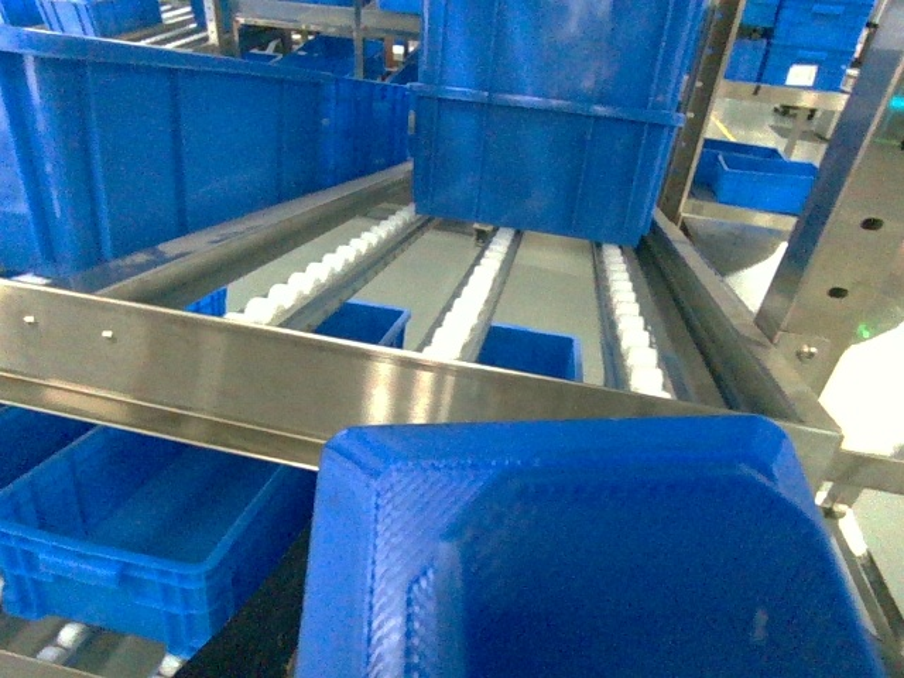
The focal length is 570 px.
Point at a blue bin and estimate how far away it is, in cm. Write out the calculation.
Pixel: (547, 127)
Opposite edges: (416, 96), (679, 124)
Size in the image = sqrt((679 - 416)^2 + (124 - 96)^2) = 264 px
True size: about 32.8 cm
Distance from the camera = focal length * true size / size in the image = 570 * 32.8 / 264 = 70.8 cm
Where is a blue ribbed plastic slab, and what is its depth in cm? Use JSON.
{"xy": [644, 547], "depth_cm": 6.7}
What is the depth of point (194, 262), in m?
0.459
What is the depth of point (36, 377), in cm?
39.1
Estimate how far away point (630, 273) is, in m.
0.659
